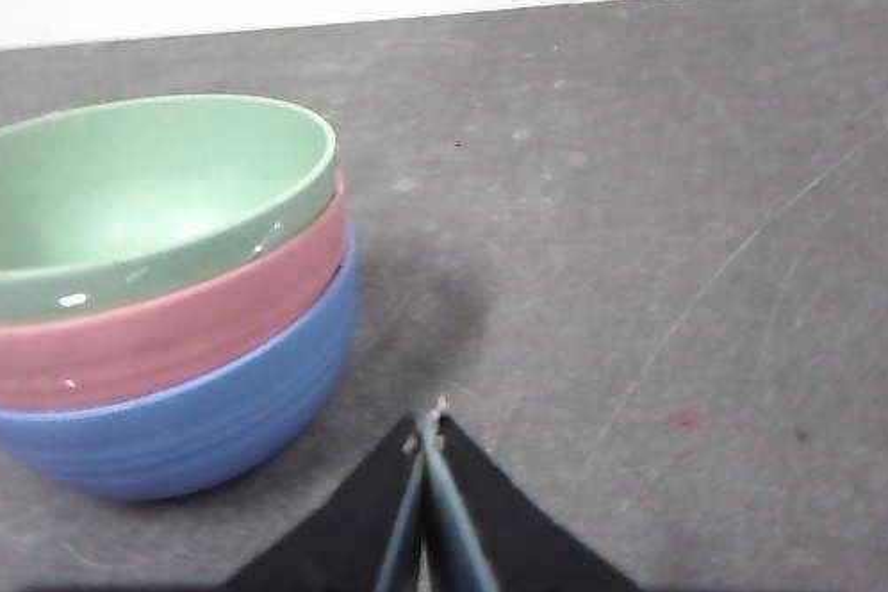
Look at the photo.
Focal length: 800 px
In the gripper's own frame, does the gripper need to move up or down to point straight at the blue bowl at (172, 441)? It's down.
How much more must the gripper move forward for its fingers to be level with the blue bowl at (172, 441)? Roughly 11.6 centimeters ahead of the tips.
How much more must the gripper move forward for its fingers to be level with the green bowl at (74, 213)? Roughly 21.4 centimeters ahead of the tips.
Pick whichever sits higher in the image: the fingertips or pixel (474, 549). The fingertips are higher in the image.
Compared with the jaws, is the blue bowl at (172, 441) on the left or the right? Confirmed: left.
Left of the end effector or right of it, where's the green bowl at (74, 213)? Left, as far as I can tell.
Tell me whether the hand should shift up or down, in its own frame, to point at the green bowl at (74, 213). The gripper should go down.
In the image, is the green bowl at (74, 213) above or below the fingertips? In the image, the green bowl at (74, 213) is above the fingertips.
